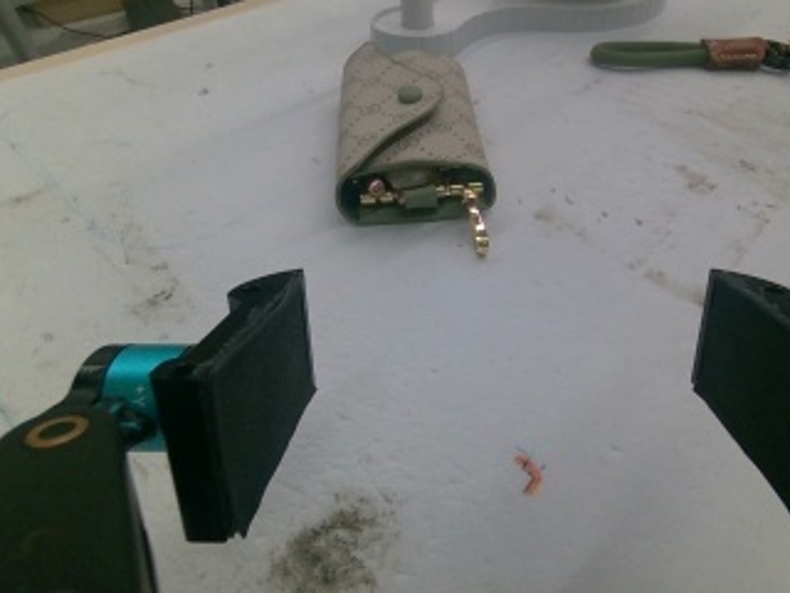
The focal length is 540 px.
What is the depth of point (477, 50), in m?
0.334
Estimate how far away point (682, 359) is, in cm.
17.1
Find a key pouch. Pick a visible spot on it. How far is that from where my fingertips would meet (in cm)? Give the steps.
Where the fingertips would meet: pixel (502, 332), depth ≈ 11.4 cm
Key pouch: pixel (415, 179), depth ≈ 20.6 cm
Ahead = object depth - fingertip depth = 20.6 - 11.4 = 9.2 cm
Right of the fingertips ≈ -2.5 cm
Down from the fingertips ≈ -5.3 cm
Straight-line distance = √(ahead² + right² + down²) = √(9.2² + (-2.5)² + (-5.3)²) = 10.9 cm
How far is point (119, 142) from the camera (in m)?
0.258
